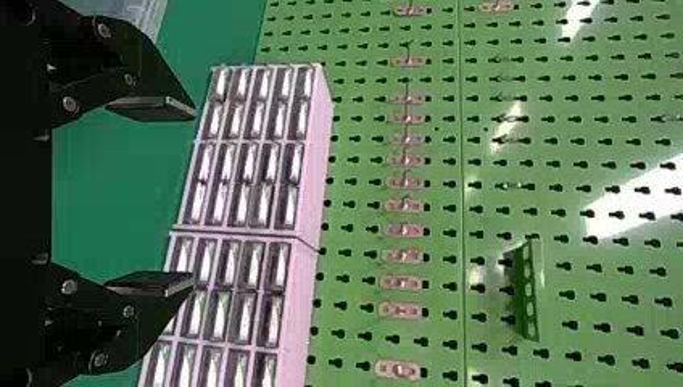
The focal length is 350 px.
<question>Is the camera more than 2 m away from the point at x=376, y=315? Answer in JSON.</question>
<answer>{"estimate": false}</answer>
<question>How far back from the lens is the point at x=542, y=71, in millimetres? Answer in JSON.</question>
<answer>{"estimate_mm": 750}</answer>
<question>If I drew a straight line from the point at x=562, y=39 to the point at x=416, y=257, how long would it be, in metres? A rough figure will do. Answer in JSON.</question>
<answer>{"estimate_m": 0.60}</answer>
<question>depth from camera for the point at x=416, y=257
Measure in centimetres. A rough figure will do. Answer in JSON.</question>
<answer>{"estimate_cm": 67}</answer>
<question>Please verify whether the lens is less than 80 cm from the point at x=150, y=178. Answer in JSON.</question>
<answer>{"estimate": true}</answer>
